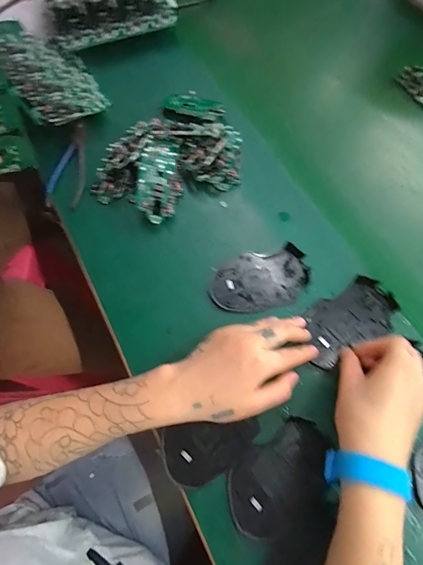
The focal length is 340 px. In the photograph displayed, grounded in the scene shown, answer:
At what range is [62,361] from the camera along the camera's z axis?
2.033 feet

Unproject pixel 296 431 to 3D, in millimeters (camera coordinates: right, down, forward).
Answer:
(84, 148, 334)

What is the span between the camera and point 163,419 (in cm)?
31.1

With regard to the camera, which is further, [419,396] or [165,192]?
[165,192]

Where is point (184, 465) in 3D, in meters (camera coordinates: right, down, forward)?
(-0.026, 0.181, 0.334)

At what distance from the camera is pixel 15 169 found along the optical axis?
0.46 m

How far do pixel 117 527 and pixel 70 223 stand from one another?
391 mm

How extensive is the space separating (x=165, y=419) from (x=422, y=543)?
0.836 feet

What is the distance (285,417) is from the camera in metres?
0.34

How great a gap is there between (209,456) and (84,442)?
0.400ft

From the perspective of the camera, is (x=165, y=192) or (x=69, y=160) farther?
(x=69, y=160)

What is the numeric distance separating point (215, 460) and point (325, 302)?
0.21 metres

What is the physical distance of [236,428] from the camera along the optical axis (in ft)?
1.13

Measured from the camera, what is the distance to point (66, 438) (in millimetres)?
314

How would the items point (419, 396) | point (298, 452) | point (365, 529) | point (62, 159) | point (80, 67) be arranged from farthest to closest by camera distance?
1. point (80, 67)
2. point (62, 159)
3. point (298, 452)
4. point (419, 396)
5. point (365, 529)

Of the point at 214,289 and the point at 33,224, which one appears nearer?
the point at 214,289

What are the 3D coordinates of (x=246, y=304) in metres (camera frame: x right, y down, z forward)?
(0.041, 0.026, 0.393)

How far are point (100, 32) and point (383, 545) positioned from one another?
0.72 metres

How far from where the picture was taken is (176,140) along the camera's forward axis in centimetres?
46.9

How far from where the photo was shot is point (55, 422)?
1.046 feet

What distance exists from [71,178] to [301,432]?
43.1 cm

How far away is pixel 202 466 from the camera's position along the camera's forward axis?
0.33 meters

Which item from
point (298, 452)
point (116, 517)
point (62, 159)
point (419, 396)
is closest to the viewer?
point (419, 396)
